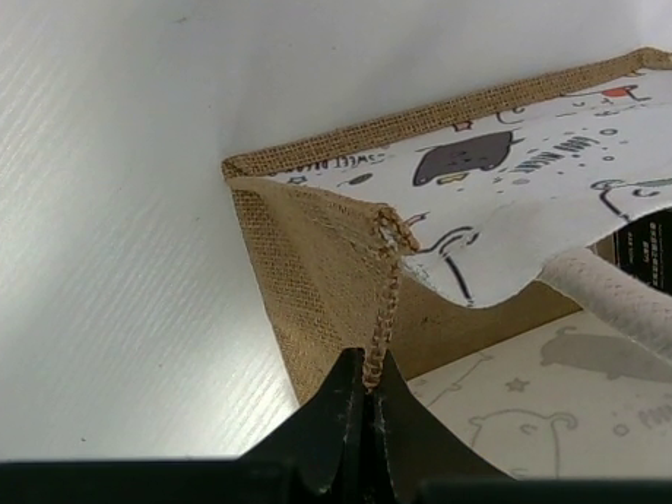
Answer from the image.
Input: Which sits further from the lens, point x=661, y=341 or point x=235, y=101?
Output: point x=235, y=101
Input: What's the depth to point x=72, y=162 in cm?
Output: 23.1 centimeters
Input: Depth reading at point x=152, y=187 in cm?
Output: 24.1 centimeters
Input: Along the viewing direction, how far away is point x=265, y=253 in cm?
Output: 24.4 centimeters
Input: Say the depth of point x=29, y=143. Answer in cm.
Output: 22.6 centimeters
